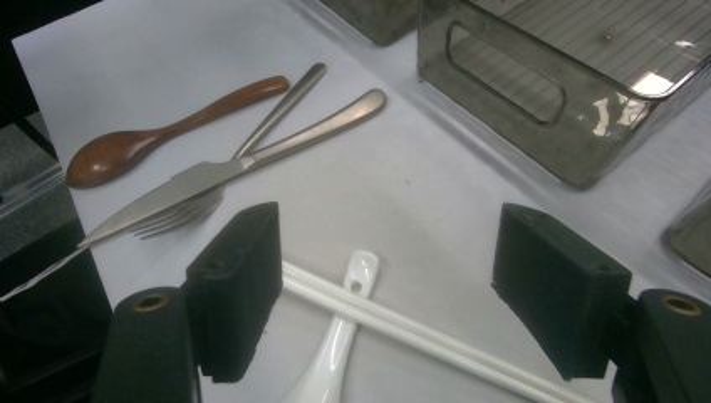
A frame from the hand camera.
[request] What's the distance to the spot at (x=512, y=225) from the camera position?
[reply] 9.1 centimeters
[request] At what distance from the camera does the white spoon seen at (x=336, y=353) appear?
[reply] 18.5 centimeters
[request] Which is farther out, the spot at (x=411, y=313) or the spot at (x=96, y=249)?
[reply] The spot at (x=96, y=249)
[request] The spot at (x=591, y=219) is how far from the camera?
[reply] 20.9 centimeters
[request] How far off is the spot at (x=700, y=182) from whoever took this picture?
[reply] 21.3 centimeters
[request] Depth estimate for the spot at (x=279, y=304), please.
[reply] 20.6 centimeters
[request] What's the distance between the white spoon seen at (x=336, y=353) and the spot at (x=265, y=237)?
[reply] 12.0 centimeters
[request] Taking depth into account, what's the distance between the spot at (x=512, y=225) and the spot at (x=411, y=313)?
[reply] 11.8 centimeters
